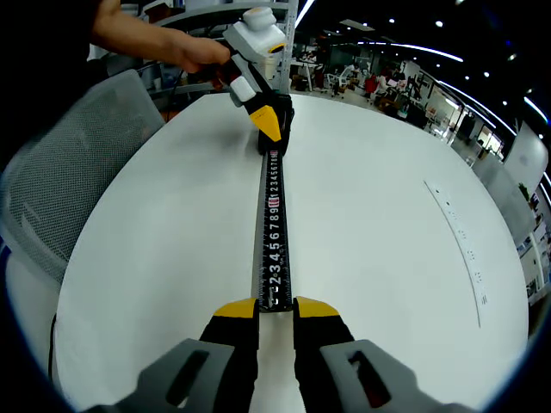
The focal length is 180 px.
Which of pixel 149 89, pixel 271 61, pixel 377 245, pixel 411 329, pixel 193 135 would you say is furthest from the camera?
pixel 149 89

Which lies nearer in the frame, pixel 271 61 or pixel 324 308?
pixel 324 308

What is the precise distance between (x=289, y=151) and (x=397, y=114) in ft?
15.268

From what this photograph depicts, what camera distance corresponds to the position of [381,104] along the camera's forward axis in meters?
3.276

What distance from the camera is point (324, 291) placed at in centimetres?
14.4

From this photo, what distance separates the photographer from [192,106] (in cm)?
43.6

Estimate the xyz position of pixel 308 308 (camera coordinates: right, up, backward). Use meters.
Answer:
(0.016, -0.051, -0.088)

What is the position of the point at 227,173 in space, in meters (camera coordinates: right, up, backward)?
(-0.069, 0.054, -0.232)

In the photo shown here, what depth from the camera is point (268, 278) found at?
0.419ft

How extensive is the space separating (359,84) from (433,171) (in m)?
5.222

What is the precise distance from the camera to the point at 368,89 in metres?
3.548

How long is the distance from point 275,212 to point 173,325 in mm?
140

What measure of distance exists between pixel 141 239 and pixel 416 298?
303 millimetres

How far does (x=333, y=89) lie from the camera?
3407 millimetres

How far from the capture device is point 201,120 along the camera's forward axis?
1.155ft

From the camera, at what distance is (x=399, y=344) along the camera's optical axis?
4.25 inches

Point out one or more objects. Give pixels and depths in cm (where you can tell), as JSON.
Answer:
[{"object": "blade", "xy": [274, 233], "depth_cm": 15.5}, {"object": "grey mesh chair", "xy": [70, 189]}]

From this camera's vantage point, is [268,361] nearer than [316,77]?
Yes
